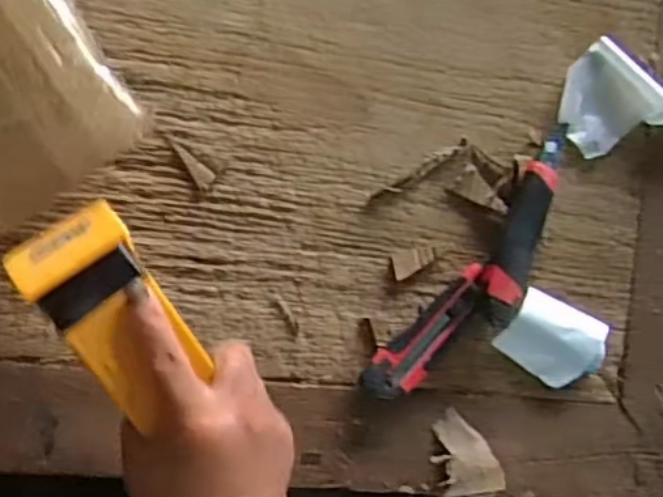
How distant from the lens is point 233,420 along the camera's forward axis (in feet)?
1.340

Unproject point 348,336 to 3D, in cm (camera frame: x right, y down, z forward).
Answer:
(1.4, 7.3, 62.6)

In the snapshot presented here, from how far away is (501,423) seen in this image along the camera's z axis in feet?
2.143

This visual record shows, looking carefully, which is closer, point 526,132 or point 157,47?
point 157,47

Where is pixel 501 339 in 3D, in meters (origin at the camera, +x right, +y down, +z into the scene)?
(0.142, 0.076, 0.642)

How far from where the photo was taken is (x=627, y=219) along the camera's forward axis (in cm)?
66.4

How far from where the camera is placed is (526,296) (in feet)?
2.099

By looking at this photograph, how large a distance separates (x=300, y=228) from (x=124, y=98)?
0.226 meters

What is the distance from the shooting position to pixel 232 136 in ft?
1.967

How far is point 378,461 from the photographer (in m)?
0.630

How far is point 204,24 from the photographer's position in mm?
593

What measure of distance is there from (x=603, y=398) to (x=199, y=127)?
408 millimetres

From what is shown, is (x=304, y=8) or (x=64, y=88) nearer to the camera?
(x=64, y=88)

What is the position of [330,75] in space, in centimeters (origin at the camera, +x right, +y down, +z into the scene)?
(-0.1, -13.9, 61.5)

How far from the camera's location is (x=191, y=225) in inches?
23.44

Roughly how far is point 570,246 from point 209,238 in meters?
0.304

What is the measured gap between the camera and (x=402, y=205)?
24.74 inches

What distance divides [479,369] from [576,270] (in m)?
0.120

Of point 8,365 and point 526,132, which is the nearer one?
point 8,365

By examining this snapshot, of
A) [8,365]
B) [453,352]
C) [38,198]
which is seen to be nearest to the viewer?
[38,198]

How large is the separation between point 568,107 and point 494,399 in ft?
0.829

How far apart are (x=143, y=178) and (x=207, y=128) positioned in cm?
6.3

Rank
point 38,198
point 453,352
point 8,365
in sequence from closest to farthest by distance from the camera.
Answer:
1. point 38,198
2. point 8,365
3. point 453,352
